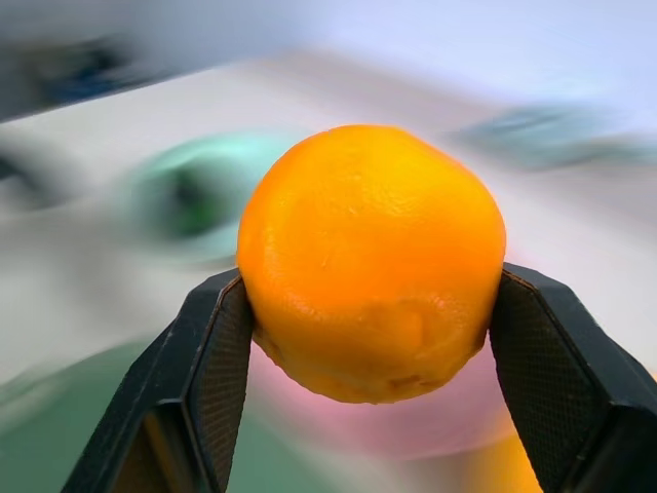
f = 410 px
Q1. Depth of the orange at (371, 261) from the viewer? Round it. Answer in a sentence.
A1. Seen from the camera, the orange at (371, 261) lies at a depth of 8 centimetres.

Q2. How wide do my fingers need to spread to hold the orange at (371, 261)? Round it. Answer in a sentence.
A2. The width across the orange at (371, 261) works out to 5 centimetres.

